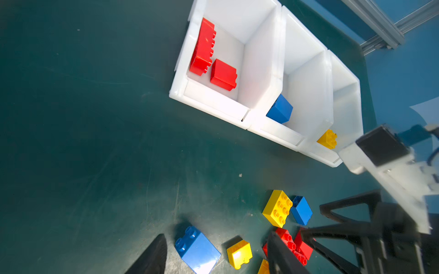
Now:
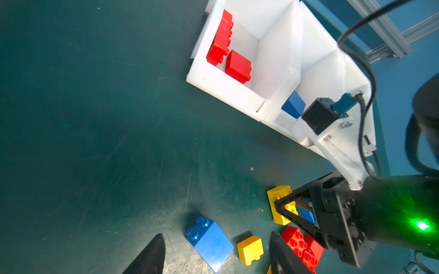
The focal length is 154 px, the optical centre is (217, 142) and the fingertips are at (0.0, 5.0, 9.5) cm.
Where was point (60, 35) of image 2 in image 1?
[42, 62]
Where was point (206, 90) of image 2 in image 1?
[190, 104]
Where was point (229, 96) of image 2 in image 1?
[213, 108]
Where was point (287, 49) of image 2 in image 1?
[269, 58]
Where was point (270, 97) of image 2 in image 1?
[254, 106]
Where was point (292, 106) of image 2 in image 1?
[278, 112]
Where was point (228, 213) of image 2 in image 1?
[217, 220]
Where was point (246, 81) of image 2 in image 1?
[232, 88]
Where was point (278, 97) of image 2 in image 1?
[262, 106]
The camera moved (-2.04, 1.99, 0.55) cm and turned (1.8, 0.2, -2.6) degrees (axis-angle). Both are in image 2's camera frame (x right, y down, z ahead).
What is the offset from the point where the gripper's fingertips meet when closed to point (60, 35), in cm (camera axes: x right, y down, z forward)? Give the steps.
In image 1: (42, 62)
Lens distortion: small, but non-square pixels can throw off triangulation
Depth by eye ~ 15.2 cm
Right of the camera ~ -15.6 cm
Down from the camera ~ -9.9 cm
From the fingertips = (right, down, depth) - fingertips = (-15.6, -9.9, 15.2) - (0.0, 5.0, 9.5) = (-15.6, -14.9, 5.7) cm
If I closed now, would that point be between the fingertips? no
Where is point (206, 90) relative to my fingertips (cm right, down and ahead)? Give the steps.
In image 1: (190, 104)
Lens distortion: small, but non-square pixels can throw off triangulation
Depth by eye ~ 19.8 cm
Right of the camera ~ -1.4 cm
Down from the camera ~ -6.2 cm
From the fingertips = (right, down, depth) - fingertips = (-1.4, -6.2, 19.8) - (0.0, 5.0, 9.5) = (-1.4, -11.2, 10.3) cm
If I closed now, would that point be between the fingertips? no
